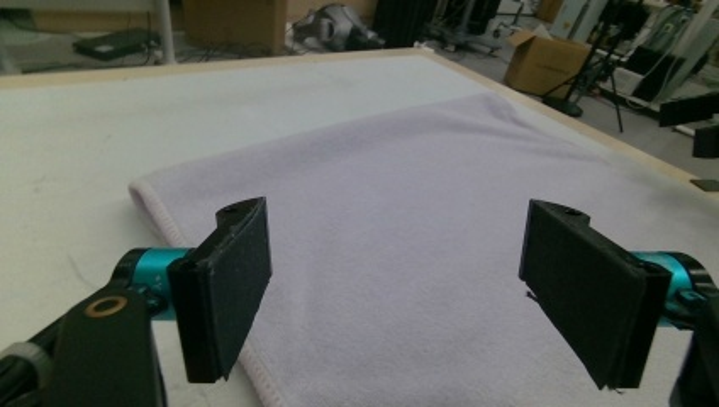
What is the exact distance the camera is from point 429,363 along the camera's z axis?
163 millimetres

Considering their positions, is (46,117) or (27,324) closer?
(27,324)

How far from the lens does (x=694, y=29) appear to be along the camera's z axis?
2.544m

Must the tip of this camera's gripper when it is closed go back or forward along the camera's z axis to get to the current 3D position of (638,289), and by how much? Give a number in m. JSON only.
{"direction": "back", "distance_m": 0.050}

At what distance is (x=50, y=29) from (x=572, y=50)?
9.906 ft

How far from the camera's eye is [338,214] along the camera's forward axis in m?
0.230

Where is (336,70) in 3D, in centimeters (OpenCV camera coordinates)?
(-2.7, -15.6, 42.9)

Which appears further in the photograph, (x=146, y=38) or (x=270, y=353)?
(x=146, y=38)

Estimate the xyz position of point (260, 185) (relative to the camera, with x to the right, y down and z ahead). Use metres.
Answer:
(-0.064, -0.012, 0.237)

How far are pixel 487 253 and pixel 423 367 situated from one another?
94 millimetres

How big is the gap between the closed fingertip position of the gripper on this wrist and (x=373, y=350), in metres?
0.076

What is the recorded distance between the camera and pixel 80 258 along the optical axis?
0.170 meters

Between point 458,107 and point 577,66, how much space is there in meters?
2.561

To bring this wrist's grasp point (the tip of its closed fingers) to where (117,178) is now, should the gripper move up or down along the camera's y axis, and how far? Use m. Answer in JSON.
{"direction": "up", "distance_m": 0.022}

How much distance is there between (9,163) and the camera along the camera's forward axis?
21.0 centimetres

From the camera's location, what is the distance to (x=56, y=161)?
21.9cm

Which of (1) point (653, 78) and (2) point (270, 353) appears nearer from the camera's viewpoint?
(2) point (270, 353)

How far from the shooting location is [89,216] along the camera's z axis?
0.627 ft

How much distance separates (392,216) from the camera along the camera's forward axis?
0.239 meters

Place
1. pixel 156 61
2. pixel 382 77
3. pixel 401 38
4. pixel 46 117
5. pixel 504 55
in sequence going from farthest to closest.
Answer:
pixel 504 55 > pixel 401 38 > pixel 156 61 > pixel 382 77 > pixel 46 117

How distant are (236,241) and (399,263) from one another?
0.141m

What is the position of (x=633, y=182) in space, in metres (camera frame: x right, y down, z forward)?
(0.262, -0.020, 0.350)

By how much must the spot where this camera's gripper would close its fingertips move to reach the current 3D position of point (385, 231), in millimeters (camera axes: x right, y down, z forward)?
(6, 10, 113)

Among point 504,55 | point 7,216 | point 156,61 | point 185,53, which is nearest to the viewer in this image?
point 7,216

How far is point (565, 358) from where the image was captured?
7.03 inches

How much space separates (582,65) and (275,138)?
2.778m

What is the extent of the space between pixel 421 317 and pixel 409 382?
0.034 meters
